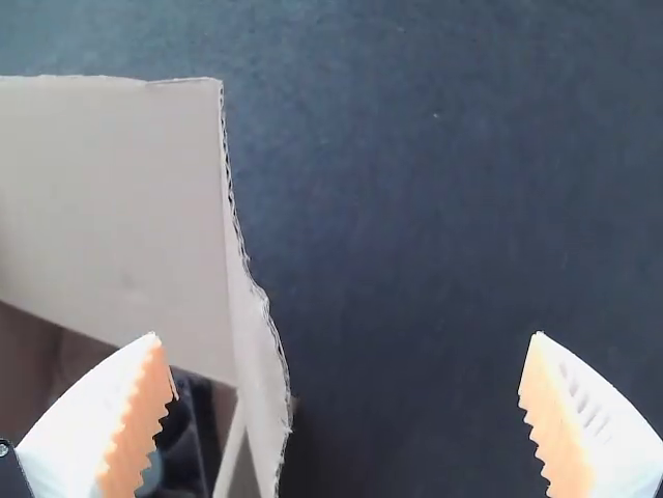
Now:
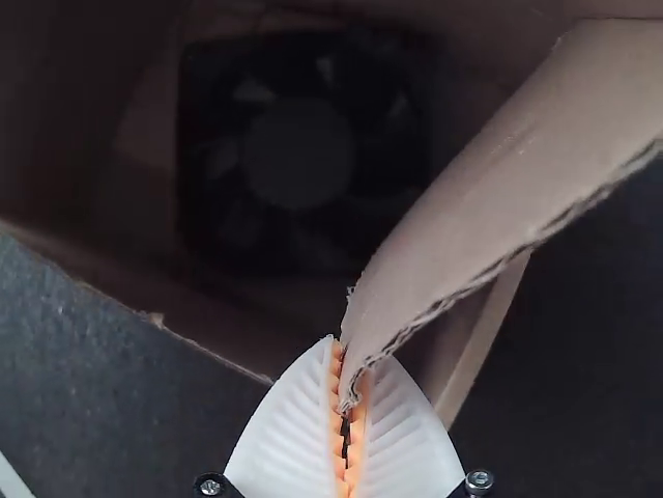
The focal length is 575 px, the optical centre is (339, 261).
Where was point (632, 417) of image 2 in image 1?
out of view
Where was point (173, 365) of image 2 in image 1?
out of view
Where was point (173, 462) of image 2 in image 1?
out of view
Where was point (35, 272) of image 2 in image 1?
out of view
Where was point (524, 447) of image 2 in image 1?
out of view
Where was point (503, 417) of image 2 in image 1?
out of view
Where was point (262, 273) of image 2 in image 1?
out of view
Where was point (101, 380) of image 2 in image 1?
out of view
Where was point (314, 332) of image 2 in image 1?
out of view
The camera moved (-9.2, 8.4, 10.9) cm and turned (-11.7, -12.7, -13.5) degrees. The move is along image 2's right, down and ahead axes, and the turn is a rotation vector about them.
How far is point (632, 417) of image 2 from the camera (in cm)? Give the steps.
In image 1: out of view, so can't triangulate
Estimated depth: about 19.5 cm
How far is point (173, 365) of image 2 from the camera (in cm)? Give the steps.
In image 1: out of view, so can't triangulate
Estimated depth: about 25.9 cm
